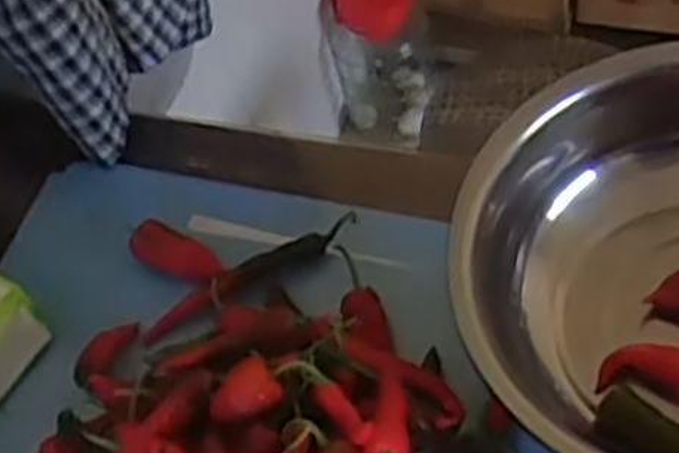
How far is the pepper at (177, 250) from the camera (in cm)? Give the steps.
Edge pixels: (133, 231), (221, 275)
True size ≈ 7.7 cm
Size in the image = √((221 − 133)² + (275 − 231)²) = 98 px
Focal length ≈ 1030 px
Distance = focal length × true size / size in the image = 1030 × 7.7 / 98 = 80.9 cm
